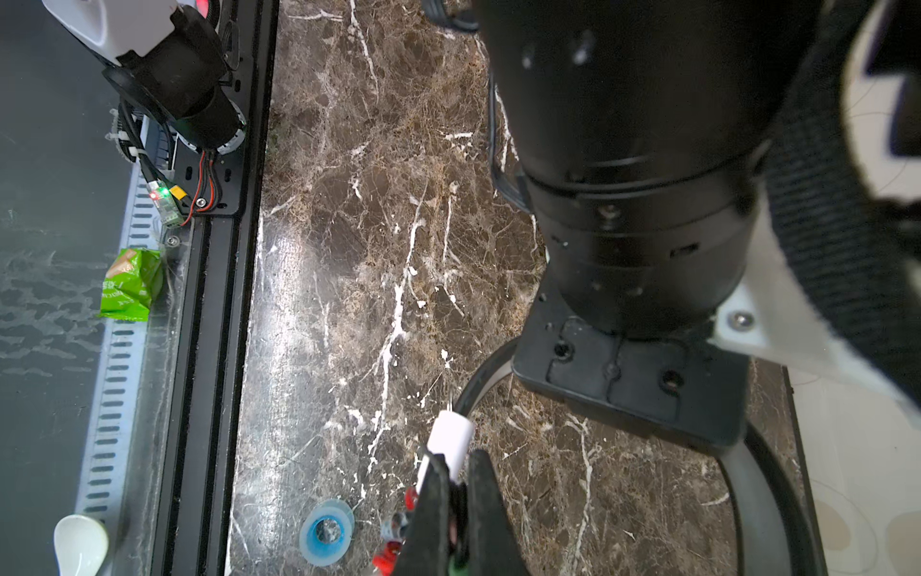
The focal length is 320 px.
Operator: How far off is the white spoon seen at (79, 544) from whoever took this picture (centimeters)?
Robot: Around 27.9 cm.
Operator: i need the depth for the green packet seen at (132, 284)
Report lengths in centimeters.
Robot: The camera is 31.2 cm from the green packet seen at (132, 284).
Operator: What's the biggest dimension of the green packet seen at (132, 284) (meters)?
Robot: Around 0.066 m, longest side.
